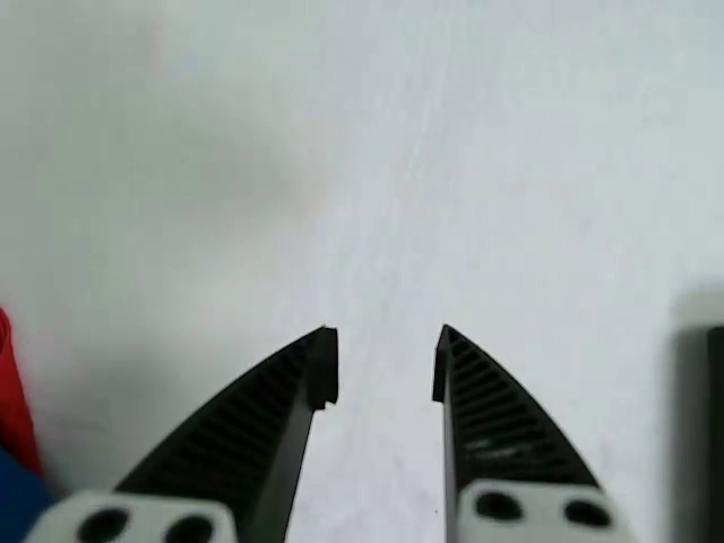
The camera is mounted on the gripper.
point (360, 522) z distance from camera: 195 mm
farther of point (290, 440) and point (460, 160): Point (460, 160)
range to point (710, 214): 184 mm
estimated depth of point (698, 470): 195 mm
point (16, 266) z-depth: 184 mm
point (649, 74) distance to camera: 180 mm
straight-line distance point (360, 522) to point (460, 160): 140 mm
